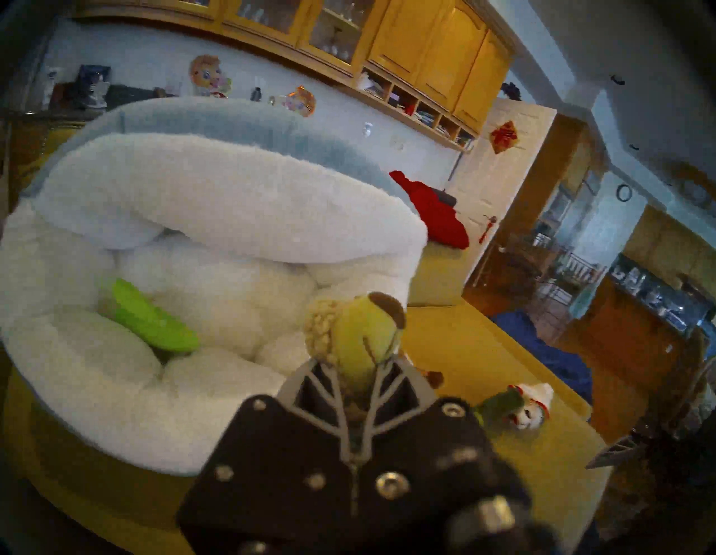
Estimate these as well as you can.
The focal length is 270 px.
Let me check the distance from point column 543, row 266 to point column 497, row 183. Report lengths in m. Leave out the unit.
1.18
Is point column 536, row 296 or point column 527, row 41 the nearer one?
point column 527, row 41
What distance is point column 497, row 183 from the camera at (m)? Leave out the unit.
2.46
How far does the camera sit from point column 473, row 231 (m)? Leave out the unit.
2.65
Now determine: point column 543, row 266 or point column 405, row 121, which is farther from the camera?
point column 543, row 266
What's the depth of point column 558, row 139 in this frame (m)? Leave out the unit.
2.92
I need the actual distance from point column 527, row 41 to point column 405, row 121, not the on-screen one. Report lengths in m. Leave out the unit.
1.27
